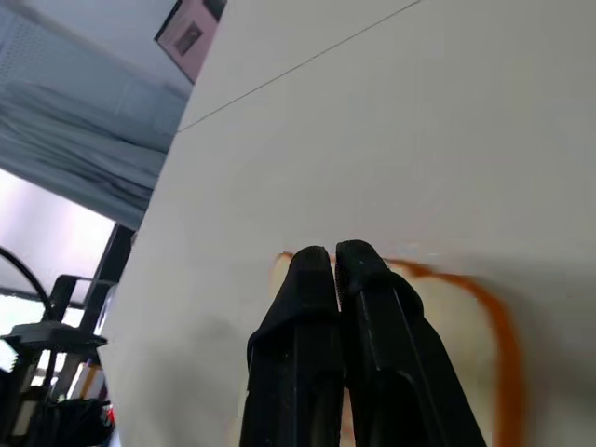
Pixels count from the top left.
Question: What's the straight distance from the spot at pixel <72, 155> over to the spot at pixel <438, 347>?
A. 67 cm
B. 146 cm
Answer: B. 146 cm

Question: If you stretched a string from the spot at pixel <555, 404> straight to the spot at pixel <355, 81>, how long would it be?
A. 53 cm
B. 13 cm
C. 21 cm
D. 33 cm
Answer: C. 21 cm

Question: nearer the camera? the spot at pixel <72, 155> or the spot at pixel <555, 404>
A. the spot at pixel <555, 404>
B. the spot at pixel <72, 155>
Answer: A. the spot at pixel <555, 404>

